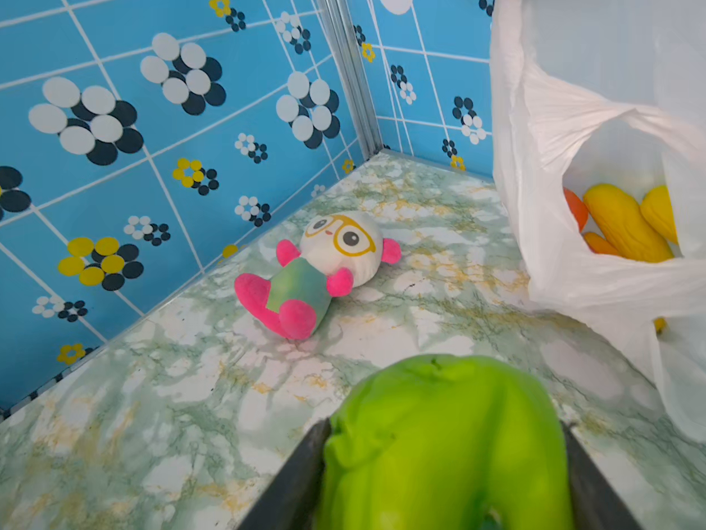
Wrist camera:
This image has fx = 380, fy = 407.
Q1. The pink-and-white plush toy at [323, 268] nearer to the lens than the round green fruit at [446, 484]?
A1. no

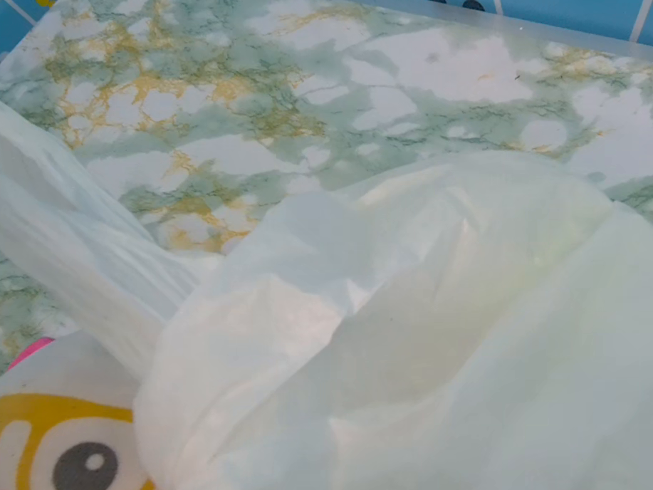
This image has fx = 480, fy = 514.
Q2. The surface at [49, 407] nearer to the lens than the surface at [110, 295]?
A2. no

